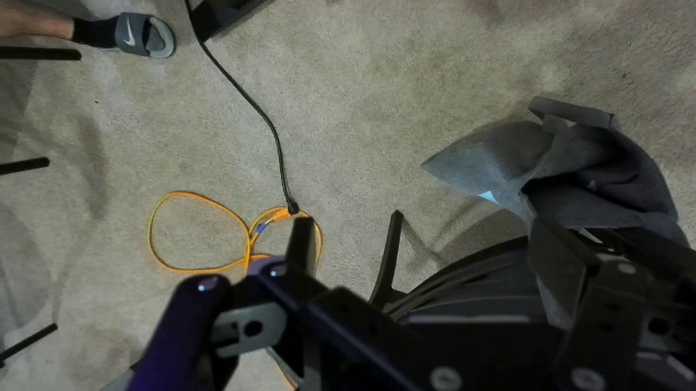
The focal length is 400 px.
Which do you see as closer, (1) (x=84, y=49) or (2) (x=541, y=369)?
(2) (x=541, y=369)

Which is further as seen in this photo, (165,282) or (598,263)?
(165,282)

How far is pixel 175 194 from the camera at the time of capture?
1.32 meters

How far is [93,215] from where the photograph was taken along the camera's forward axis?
144.6cm

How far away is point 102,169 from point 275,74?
738mm

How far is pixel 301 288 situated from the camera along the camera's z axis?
10.8cm

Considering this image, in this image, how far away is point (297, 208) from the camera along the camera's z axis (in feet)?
3.96

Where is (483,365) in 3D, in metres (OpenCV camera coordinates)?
(0.028, 0.035, 0.084)

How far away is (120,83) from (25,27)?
269 mm

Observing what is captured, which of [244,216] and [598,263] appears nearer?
[598,263]

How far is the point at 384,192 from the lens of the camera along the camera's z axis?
1.12m

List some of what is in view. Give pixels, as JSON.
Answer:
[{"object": "black cord", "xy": [261, 112]}]

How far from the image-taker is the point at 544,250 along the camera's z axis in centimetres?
15.0

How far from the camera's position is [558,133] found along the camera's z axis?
56.5 cm

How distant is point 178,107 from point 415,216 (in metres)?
0.79

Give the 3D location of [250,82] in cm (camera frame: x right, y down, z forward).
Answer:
(-28.7, -32.7, 114.2)

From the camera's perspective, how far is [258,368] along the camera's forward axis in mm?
1423

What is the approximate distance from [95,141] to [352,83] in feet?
3.02
